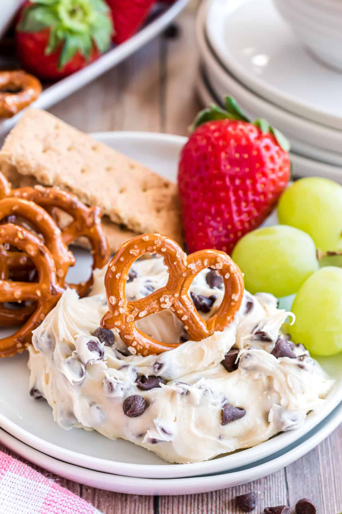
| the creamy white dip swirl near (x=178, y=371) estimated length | 10 cm |
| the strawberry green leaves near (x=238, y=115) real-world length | 4 cm |
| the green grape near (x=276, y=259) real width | 3 cm |
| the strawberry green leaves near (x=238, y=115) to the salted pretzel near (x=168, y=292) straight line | 11 cm |
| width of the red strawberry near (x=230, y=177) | 4 cm |
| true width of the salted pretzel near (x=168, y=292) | 5 cm |
